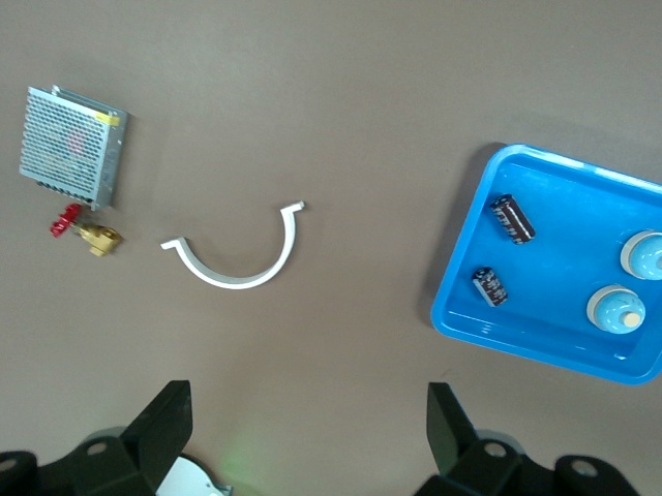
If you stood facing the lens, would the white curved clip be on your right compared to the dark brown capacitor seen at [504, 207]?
yes
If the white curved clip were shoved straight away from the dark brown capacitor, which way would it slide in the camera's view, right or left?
left
